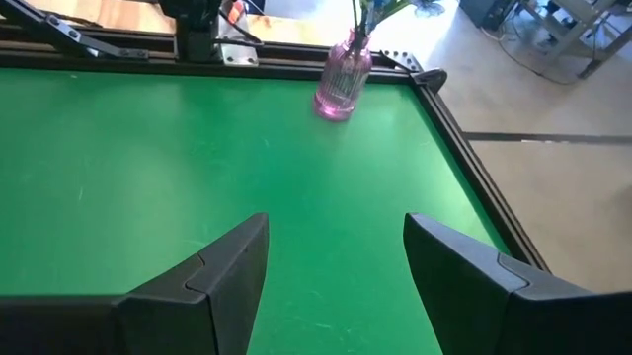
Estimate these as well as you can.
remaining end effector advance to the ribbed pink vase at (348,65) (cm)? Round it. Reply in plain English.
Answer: Counting only the direction the gripper points, the ribbed pink vase at (348,65) is ahead of the jaw tips by 34 centimetres.
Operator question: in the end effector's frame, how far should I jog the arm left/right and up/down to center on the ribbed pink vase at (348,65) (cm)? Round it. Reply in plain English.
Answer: In the gripper's own frame, pointing the fingers straight at the ribbed pink vase at (348,65) calls for a shift of 3 centimetres right and 4 centimetres up.
